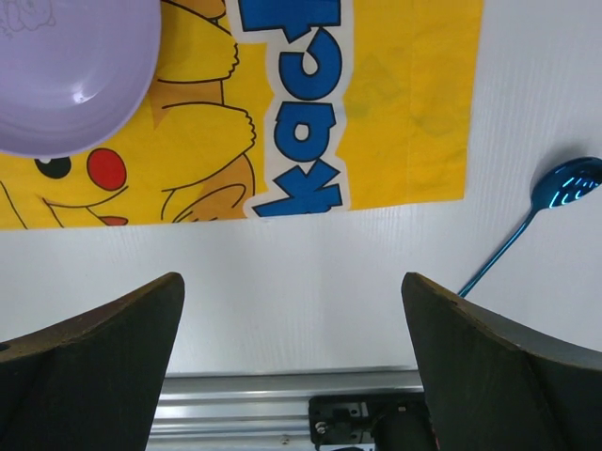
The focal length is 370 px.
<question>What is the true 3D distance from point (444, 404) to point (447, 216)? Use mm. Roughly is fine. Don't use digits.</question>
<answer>two hundred twenty-five millimetres</answer>
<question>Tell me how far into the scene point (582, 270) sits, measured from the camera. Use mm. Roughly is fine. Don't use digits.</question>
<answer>three hundred thirty-two millimetres</answer>
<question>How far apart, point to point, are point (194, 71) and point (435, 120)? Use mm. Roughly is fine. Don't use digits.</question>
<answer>one hundred seventy-nine millimetres</answer>
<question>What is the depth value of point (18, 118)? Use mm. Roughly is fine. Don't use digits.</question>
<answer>two hundred sixty-seven millimetres</answer>
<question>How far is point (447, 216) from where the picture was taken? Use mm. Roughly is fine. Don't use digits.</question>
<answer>three hundred nine millimetres</answer>
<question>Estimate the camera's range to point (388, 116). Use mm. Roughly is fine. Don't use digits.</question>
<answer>two hundred seventy-three millimetres</answer>
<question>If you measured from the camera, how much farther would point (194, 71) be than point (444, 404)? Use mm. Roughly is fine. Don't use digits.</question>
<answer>one hundred fifty-two millimetres</answer>
